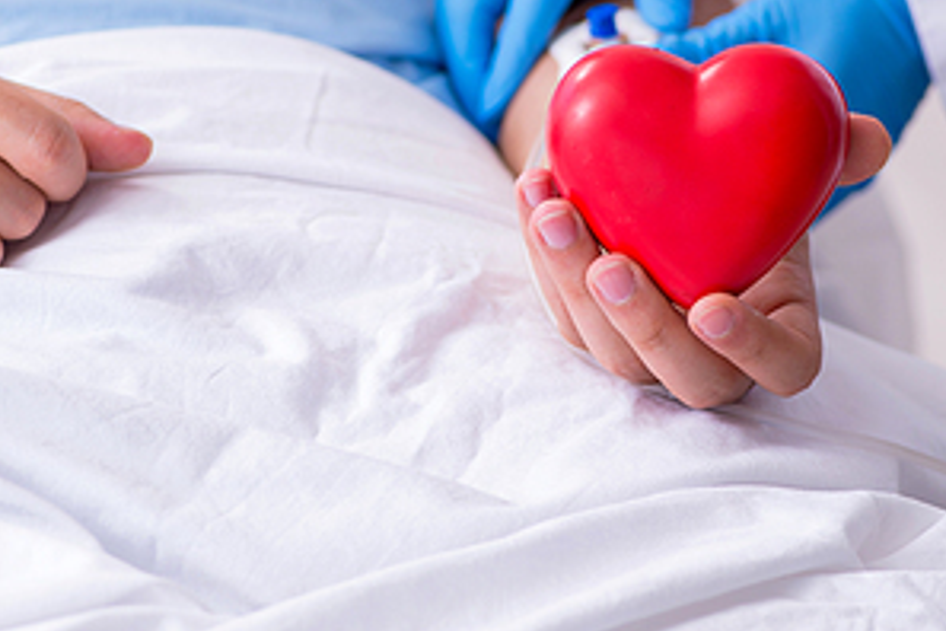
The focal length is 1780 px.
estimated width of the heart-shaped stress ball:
0.080 m
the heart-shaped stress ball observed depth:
0.483 m
